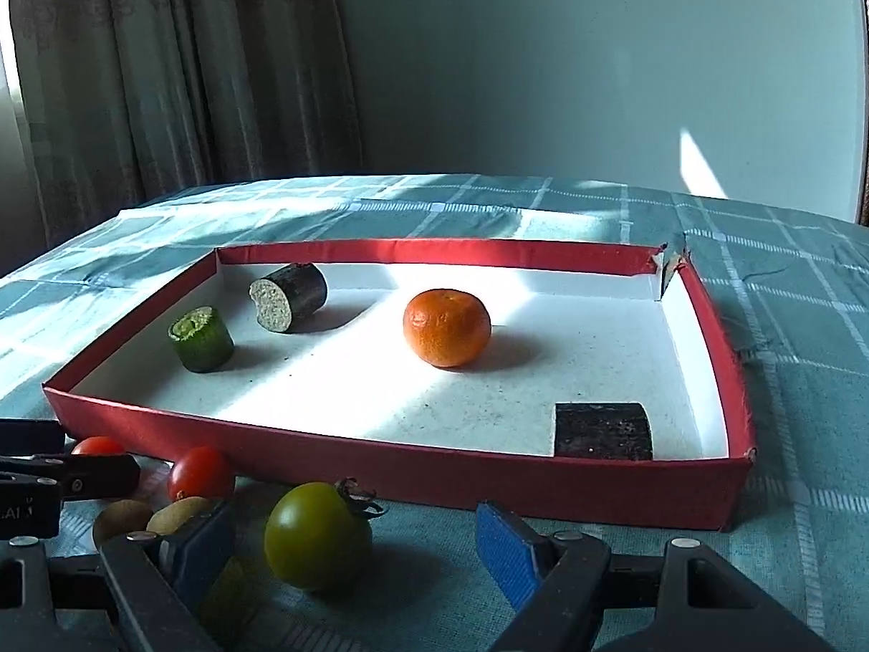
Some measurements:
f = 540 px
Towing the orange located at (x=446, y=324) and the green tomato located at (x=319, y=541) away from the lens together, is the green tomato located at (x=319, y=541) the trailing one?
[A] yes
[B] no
A
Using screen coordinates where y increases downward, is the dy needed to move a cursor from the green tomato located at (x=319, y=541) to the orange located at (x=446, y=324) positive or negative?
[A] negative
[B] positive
A
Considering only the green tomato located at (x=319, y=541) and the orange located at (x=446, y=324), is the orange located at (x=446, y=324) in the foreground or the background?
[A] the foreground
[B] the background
B
